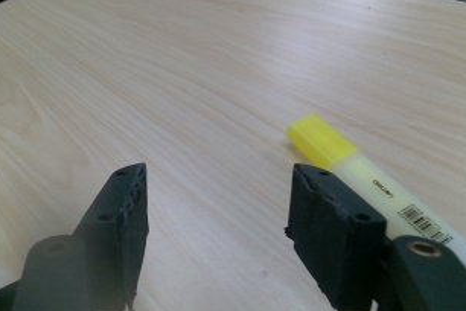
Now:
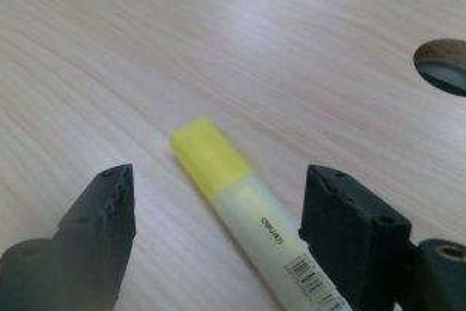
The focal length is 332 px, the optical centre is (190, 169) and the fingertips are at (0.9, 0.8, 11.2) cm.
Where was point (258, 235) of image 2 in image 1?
[372, 192]
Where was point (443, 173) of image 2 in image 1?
out of view
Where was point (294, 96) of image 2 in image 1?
[380, 101]
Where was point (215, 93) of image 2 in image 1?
[313, 100]
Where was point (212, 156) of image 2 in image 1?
[325, 139]
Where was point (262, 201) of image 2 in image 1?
[371, 169]
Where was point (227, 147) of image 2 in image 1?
[336, 133]
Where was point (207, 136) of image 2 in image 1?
[318, 126]
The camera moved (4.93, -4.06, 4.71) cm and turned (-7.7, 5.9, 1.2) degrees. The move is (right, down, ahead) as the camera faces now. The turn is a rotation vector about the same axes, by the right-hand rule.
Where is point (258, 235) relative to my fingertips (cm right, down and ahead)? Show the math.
Same point in image 1: (372, 192)
Lens distortion: small
Without the rotation = (372, 192) rotated by (7.7, -5.9, -1.2) degrees = (330, 144)
Parallax in y = 144 − 235 = -91 px
Pixels from centre = 144 − 169 = -25 px
Depth = (focal length × move down − pixels from centre × move ahead) ÷ parallax = (332 × (-4.06) − (-25) × 4.71) ÷ (-91) = (-1347.92 − (-117.75)) ÷ (-91) = -1230.17 ÷ (-91) = 13.5 cm
Right of the camera = (x − centre x) × depth ÷ focal length = (258 − 190) × 13.5 ÷ 332 = 2.8 cm
Down from the camera = (y − centre y) × depth ÷ focal length = (235 − 169) × 13.5 ÷ 332 = 2.7 cm
From the fingertips = (right, down, depth) − fingertips = (2.8, 2.7, 13.5) − (0.9, 0.8, 11.2) = (1.9, 1.9, 2.3) cm
If I closed now, would that point be between the fingertips? no
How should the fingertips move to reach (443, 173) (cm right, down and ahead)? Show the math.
Same point in image 1: out of view, so can't triangulate
Depth ≈ 15.8 cm
Right of the camera ≈ 12.2 cm
Down from the camera ≈ 0.1 cm
From the fingertips = (right, down, depth) − fingertips = (12.2, 0.1, 15.8) − (0.9, 0.8, 11.2) = (11.3, -0.7, 4.6) cm
If I closed now, would that point be between the fingertips? no
